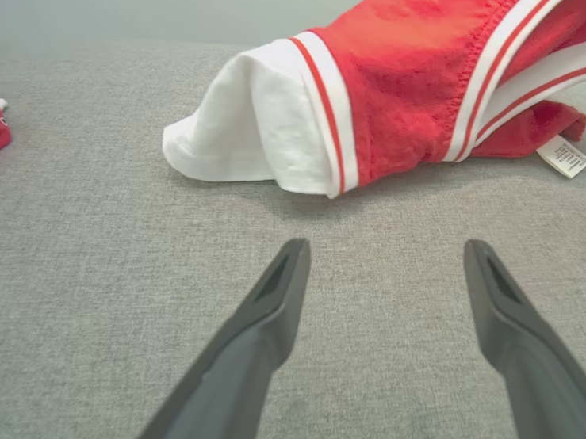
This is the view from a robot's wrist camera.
The camera sees pixel x=432, y=410 at a depth of 5.6 inches.
The camera sees pixel x=446, y=303 at a depth of 6.8 inches.
The camera sees pixel x=482, y=314 at a depth of 3.1 inches.
The camera sees pixel x=539, y=57 at a depth of 7.8 inches.
The camera sees pixel x=358, y=90 at a depth of 7.3 inches.
The camera sees pixel x=527, y=267 at a depth of 7.3 inches.
